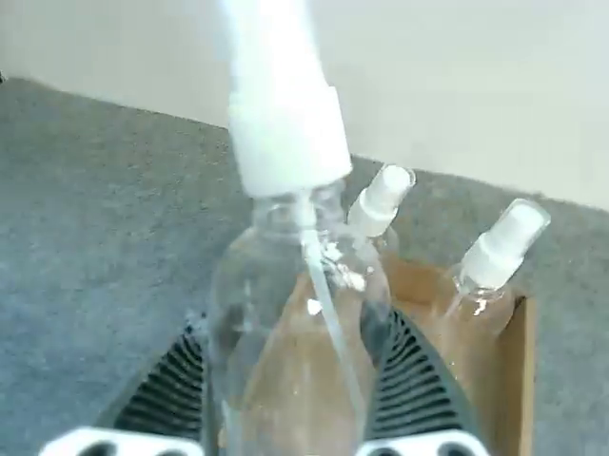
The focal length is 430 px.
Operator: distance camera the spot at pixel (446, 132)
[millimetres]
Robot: 385 mm.
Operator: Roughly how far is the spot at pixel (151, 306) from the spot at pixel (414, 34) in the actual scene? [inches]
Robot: 11.7 in.
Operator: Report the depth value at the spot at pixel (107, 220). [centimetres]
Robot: 40.0 cm.
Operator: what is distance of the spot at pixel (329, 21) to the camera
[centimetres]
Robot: 36.2 cm.
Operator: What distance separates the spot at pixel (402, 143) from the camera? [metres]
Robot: 0.410 m.
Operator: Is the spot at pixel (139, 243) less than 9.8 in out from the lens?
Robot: Nope.
